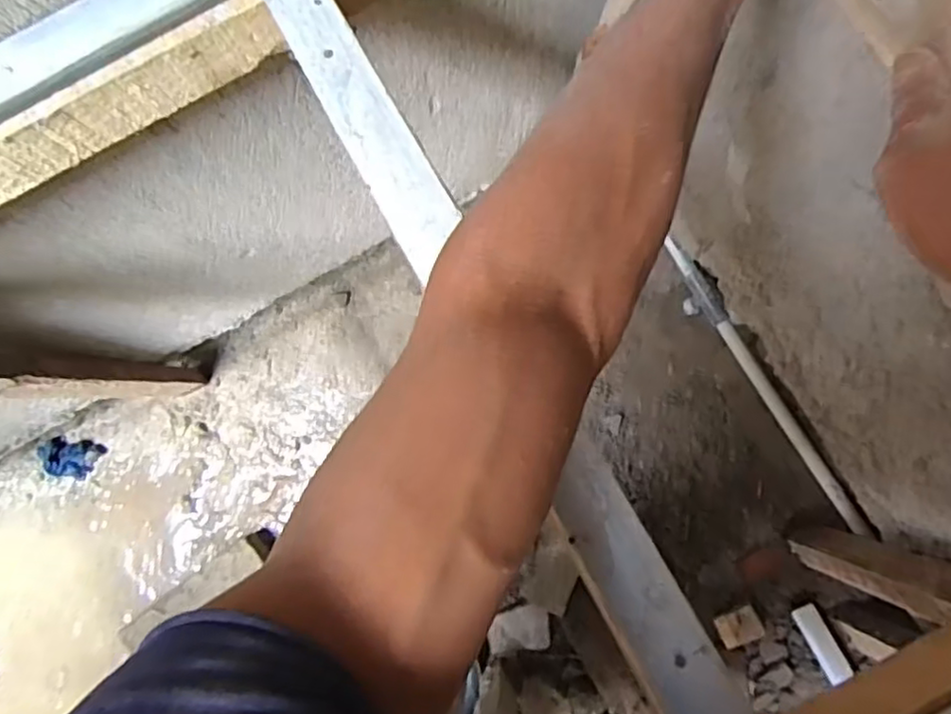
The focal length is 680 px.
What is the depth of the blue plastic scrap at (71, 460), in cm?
133.0
